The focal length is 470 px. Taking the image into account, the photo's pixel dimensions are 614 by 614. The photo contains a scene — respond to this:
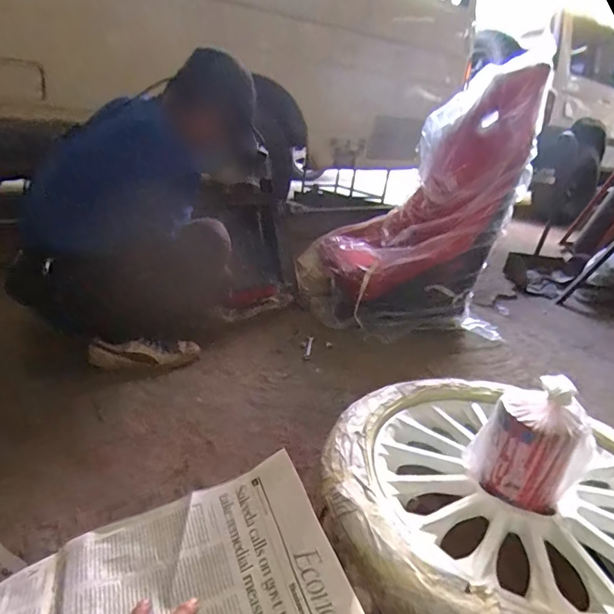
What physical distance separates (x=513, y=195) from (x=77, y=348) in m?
1.49

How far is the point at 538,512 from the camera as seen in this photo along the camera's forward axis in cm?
65.7

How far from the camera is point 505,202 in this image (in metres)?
1.64

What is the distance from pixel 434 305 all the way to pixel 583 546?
1.17 meters

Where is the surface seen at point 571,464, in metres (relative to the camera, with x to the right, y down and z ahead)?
(0.366, 0.218, 0.645)

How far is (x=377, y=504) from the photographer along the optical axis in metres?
0.61

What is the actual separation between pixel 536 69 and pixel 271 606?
1.88 meters

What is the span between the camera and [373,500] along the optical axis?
617mm

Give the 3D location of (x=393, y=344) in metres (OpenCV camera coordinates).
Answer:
(0.299, 0.131, 1.616)

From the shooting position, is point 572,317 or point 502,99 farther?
point 572,317

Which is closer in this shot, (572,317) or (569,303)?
(572,317)

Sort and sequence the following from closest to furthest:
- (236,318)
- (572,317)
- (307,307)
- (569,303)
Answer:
1. (236,318)
2. (307,307)
3. (572,317)
4. (569,303)

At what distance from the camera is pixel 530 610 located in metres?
0.50

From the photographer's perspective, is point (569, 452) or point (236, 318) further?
point (236, 318)

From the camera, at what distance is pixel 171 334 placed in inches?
61.70

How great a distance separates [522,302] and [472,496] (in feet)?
6.26

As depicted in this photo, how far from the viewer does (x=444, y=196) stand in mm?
1969

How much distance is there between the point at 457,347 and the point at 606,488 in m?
0.93

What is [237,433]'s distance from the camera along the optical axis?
3.518 ft

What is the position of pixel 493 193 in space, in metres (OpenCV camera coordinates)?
(0.653, -0.399, 1.629)

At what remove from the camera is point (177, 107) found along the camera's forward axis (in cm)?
106.3

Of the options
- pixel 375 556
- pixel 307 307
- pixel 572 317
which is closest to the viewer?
pixel 375 556

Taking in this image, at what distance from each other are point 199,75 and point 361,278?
890mm
